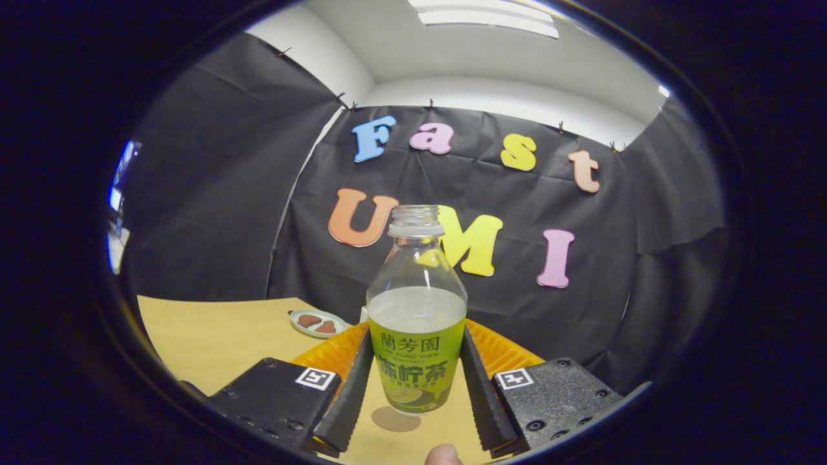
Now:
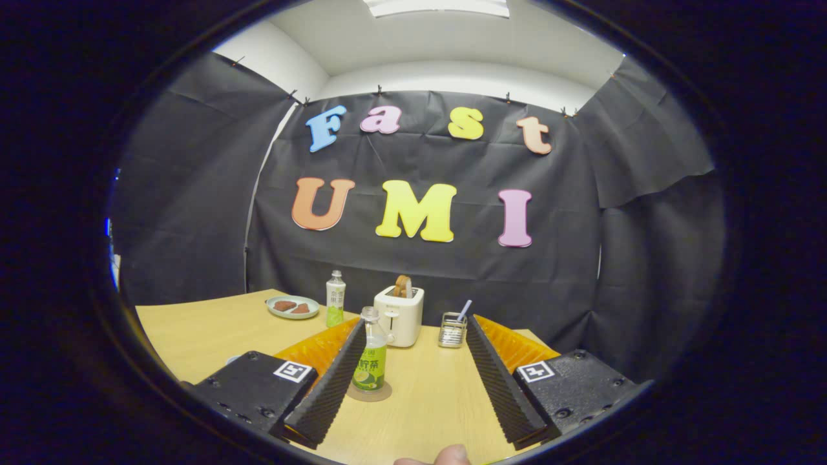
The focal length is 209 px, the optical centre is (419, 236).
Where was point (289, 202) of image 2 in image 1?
[327, 212]
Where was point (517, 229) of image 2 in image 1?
[557, 270]
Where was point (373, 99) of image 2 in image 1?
[424, 113]
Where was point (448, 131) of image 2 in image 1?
[500, 159]
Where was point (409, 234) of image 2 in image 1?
[450, 263]
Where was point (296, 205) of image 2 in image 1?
[334, 216]
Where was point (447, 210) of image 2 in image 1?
[491, 243]
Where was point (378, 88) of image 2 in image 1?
[430, 102]
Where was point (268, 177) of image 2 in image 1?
[307, 182]
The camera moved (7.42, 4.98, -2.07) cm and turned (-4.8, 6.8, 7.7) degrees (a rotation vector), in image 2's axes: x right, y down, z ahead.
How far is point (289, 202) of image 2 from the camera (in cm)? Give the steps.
Same point in image 1: (327, 212)
Lens distortion: too large to triangulate
Estimated depth ≈ 85.9 cm
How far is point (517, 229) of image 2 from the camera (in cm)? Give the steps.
Same point in image 1: (557, 270)
Lens distortion: too large to triangulate
Estimated depth ≈ 74.8 cm
